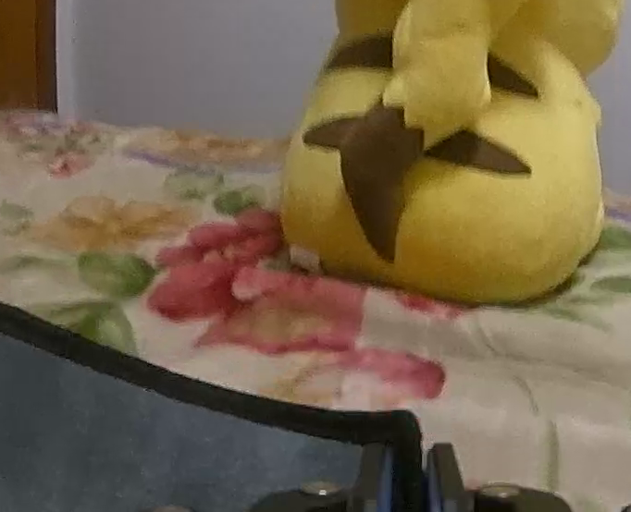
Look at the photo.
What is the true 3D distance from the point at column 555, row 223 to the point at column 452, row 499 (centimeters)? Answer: Around 37.2 centimeters.
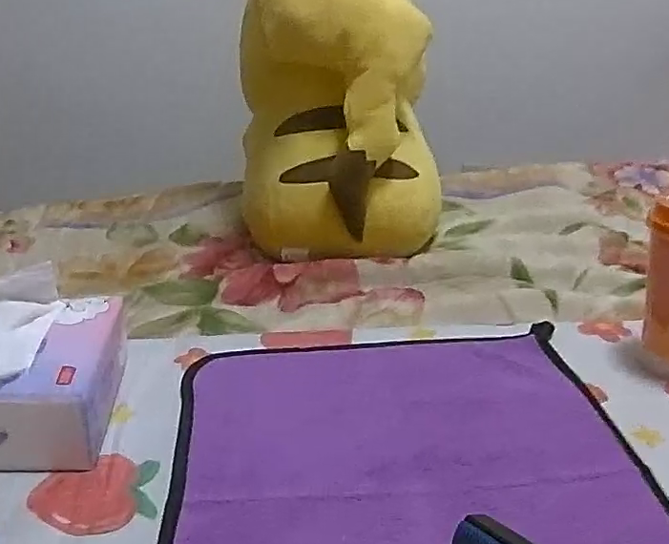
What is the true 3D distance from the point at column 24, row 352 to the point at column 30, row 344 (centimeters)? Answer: Around 1.2 centimeters.
